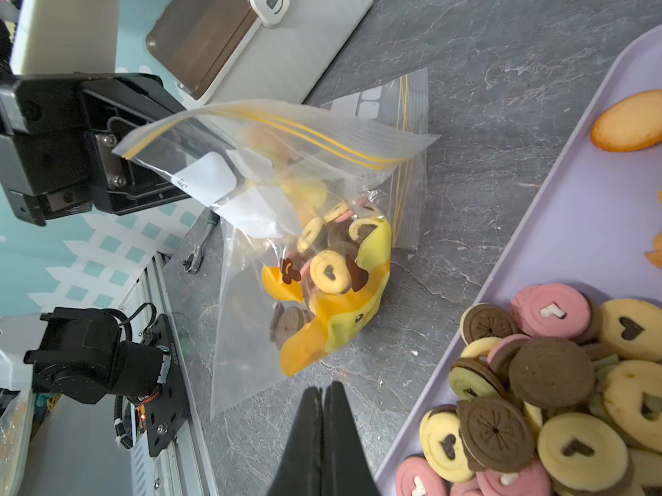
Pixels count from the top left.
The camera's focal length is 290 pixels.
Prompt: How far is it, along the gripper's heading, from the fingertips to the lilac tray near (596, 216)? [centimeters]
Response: 11 cm

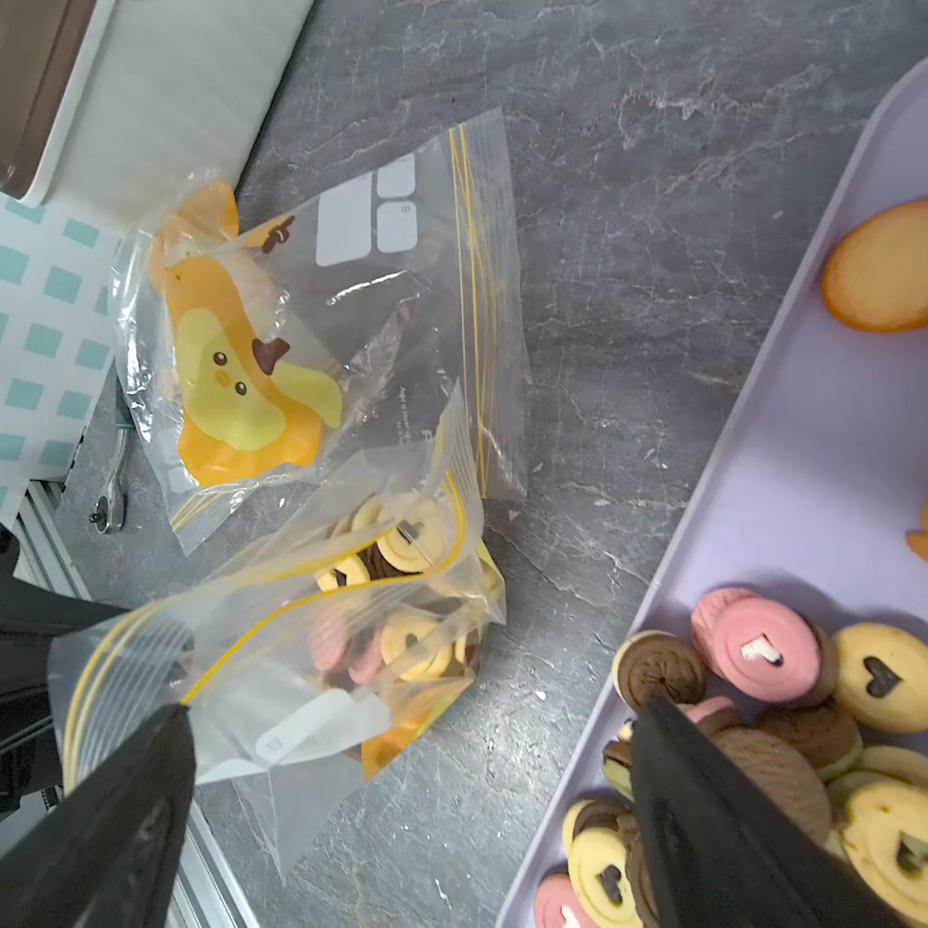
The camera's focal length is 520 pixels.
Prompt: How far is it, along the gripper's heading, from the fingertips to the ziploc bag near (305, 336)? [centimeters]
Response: 20 cm

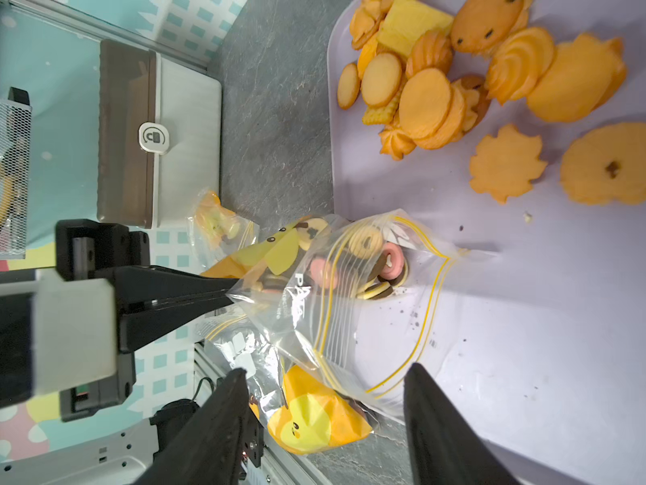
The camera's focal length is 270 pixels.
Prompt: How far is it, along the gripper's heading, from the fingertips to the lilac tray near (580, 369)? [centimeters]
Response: 4 cm

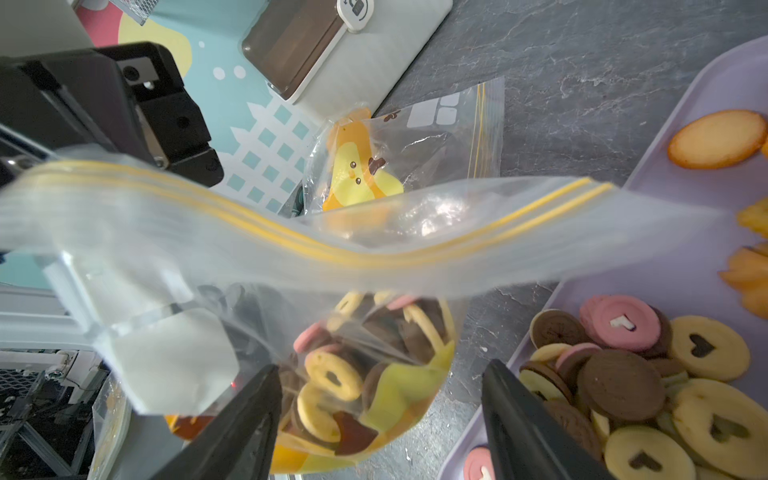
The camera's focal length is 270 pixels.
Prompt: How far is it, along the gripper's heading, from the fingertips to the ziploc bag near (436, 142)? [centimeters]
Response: 23 cm

